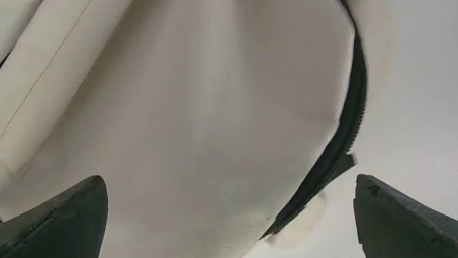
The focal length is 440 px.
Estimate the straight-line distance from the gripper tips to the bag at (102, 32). 13.5 centimeters
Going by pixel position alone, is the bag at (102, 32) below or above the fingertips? above
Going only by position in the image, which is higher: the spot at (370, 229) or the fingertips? the fingertips
